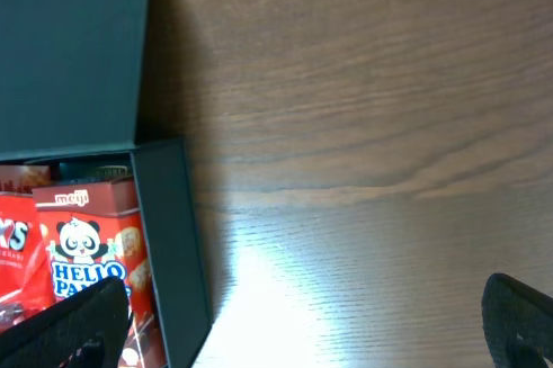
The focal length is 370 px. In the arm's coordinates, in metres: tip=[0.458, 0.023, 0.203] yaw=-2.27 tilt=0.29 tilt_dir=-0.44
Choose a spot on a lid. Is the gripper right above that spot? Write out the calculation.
Lid: pixel (44, 29)
Where the gripper would land: (320, 174)
Gap right in the image: about -0.202 m
Gap up in the image: about 0.110 m
Image right, in the arm's axes = (cos(yaw), sin(yaw)) = (cos(-2.27), sin(-2.27)) = (-0.644, -0.765)
Image up, in the arm's axes = (-sin(yaw), cos(yaw)) = (0.765, -0.644)
Move = gap right * image right + gap up * image up = -0.202 * (-0.644, -0.765) + 0.110 * (0.765, -0.644) = (0.214, 0.084) m
Target = tip + move = (0.458, 0.023) + (0.214, 0.084) = (0.672, 0.107) m
Distance to move = sqrt(0.214^2 + 0.084^2) = 0.230 m
Lined up (within 0.02 m)? 0.230 >= 0.02, so no
